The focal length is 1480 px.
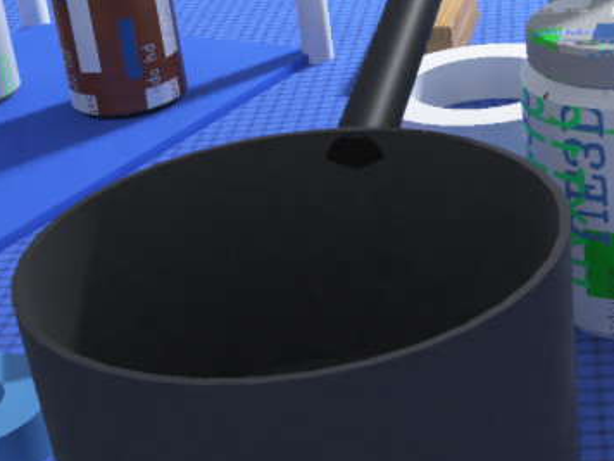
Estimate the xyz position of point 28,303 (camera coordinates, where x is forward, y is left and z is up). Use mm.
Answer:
(453, 85, -22)

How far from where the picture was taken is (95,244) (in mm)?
500

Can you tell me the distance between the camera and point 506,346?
1.301 feet

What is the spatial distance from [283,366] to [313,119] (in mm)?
263

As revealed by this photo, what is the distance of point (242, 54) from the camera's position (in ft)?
2.938

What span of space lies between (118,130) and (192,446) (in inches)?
17.22

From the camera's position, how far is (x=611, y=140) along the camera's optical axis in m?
0.510

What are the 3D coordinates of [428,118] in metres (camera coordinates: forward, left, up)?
(0.713, -0.059, 0.054)

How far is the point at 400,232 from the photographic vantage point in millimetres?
531

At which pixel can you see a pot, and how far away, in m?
[300, 285], 0.548 m

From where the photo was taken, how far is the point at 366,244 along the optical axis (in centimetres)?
53.9

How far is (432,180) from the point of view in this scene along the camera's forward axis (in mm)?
515

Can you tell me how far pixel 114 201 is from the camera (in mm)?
505
